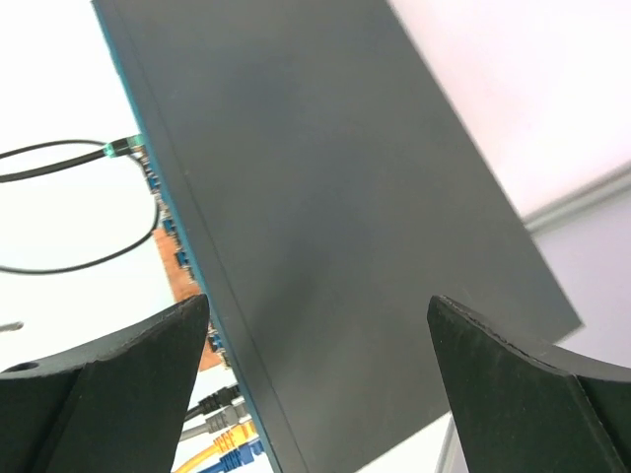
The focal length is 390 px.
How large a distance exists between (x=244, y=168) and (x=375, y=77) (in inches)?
6.17

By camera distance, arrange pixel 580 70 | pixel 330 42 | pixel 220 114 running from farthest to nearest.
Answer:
1. pixel 580 70
2. pixel 330 42
3. pixel 220 114

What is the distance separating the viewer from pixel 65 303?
1.724 ft

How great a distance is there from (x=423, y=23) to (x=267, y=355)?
1.464 ft

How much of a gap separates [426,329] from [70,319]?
0.48 meters

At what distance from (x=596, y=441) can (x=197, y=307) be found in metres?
0.11

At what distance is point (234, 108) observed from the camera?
1.041 ft

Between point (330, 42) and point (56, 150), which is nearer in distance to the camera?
point (330, 42)

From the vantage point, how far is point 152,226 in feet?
1.90

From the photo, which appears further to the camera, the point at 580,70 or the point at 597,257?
the point at 597,257

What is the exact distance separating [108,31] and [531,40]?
17.54 inches

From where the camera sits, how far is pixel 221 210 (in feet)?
0.95

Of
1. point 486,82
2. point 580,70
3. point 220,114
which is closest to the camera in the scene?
point 220,114

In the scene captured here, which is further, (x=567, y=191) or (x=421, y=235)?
(x=567, y=191)

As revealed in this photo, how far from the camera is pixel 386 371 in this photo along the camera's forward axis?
0.28m

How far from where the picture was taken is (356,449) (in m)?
0.26

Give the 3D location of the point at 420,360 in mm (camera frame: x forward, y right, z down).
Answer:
(289, 75, 91)

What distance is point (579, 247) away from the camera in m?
0.57

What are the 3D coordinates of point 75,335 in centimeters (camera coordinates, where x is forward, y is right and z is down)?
(51.7, -33.2, 13.1)

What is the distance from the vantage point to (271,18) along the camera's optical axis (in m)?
0.35

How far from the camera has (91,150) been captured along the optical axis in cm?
59.2

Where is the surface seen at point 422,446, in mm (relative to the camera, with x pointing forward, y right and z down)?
(575, 154, 313)

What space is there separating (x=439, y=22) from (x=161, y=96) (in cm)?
35.6
